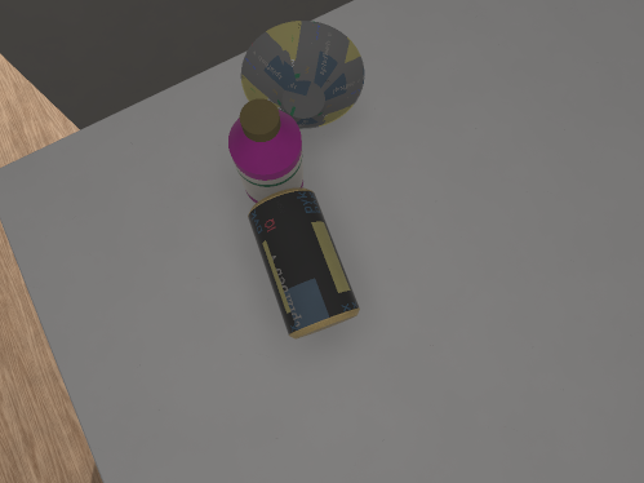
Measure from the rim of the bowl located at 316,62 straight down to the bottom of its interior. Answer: 5 cm
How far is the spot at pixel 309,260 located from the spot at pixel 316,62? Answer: 23 cm
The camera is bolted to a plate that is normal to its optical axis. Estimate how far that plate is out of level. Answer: 13°
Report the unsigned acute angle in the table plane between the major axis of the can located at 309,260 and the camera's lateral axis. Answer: 69°
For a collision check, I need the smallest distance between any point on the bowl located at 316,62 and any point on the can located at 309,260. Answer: 6 cm
